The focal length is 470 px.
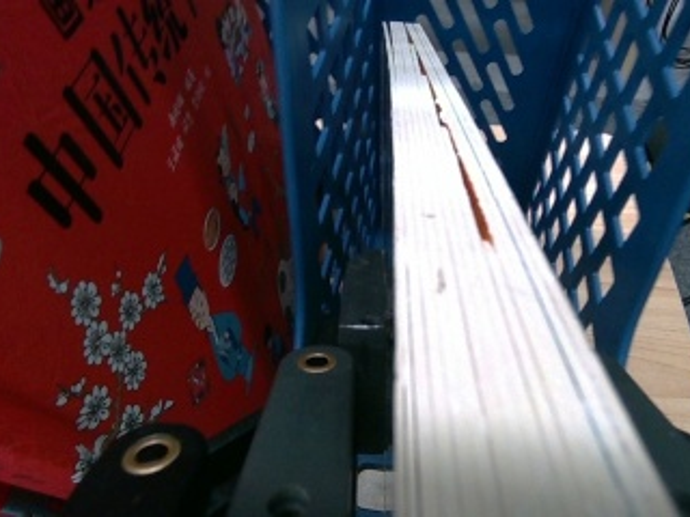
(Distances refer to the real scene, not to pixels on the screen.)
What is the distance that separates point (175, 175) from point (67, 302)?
0.044 m

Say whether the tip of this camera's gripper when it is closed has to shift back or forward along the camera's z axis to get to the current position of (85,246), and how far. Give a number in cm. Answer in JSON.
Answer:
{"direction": "back", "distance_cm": 3.1}

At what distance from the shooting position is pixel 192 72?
126mm

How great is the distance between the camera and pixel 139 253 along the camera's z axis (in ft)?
0.313

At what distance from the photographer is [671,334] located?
0.724 feet

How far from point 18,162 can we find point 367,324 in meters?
0.058

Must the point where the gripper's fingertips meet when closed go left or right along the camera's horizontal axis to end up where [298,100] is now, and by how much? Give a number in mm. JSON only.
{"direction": "left", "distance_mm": 27}

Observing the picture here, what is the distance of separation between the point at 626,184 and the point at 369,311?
82mm

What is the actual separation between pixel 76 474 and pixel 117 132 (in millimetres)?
60

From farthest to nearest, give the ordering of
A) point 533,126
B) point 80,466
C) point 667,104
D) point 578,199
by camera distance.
1. point 533,126
2. point 578,199
3. point 667,104
4. point 80,466

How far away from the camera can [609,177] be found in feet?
0.434

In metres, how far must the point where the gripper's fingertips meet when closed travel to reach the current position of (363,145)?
0.090

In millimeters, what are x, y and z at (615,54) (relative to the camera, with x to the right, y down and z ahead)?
(82, -62, 135)

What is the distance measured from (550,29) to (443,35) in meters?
0.044

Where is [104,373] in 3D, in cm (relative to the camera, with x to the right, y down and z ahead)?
(-4.1, 2.0, 8.2)

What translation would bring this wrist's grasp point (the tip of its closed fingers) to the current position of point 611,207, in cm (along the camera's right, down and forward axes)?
(5.8, -2.1, 1.6)

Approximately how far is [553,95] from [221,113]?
0.148 m

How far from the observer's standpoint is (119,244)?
90mm

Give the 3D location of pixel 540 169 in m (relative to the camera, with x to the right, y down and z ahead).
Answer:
(0.095, -0.043, 0.220)

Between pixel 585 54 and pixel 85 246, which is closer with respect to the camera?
pixel 85 246

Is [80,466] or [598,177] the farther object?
[598,177]

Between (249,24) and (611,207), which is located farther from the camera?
(249,24)

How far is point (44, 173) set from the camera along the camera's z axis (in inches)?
2.90

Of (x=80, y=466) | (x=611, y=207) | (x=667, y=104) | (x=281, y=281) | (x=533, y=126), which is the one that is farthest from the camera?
(x=533, y=126)

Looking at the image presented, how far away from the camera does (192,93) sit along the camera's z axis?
0.125m

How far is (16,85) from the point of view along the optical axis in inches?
2.76

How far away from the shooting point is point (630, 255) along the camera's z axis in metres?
0.111
